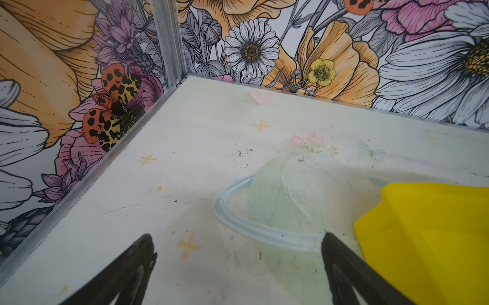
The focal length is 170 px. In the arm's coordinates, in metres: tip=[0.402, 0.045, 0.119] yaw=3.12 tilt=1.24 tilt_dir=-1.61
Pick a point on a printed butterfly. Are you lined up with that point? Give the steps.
Printed butterfly: pixel (100, 125)
Spot straight below the gripper: (231, 282)
Error right in the picture ≈ -0.226 m
Error up in the picture ≈ 0.203 m
Picture right, in the arm's axes = (cos(yaw), sin(yaw)) = (cos(3.12), sin(3.12)) = (-1.000, 0.022)
Picture up, in the arm's axes = (-sin(yaw), cos(yaw)) = (-0.022, -1.000)
Move = error right × picture right + error up × picture up = -0.226 × (-1.000, 0.022) + 0.203 × (-0.022, -1.000) = (0.222, -0.208) m
New position = tip + move = (0.402, 0.045) + (0.222, -0.208) = (0.624, -0.163) m
Distance to move = √(0.222² + (-0.208)²) = 0.304 m
Lined up (within 0.02 m)? 0.304 ≥ 0.02, so no
